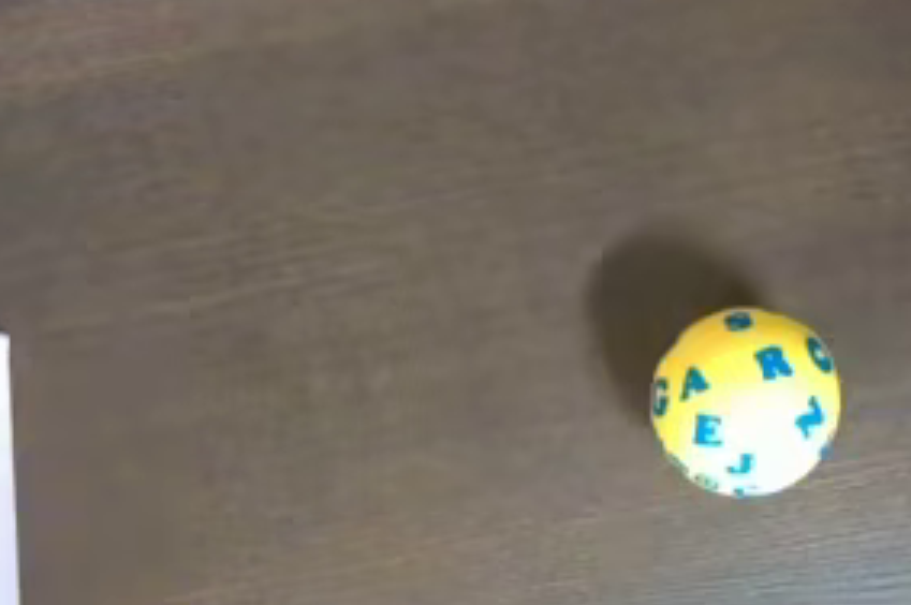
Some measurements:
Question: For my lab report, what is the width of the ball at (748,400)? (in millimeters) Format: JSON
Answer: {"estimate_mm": 63}

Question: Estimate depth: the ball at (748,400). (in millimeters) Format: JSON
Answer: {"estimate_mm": 342}

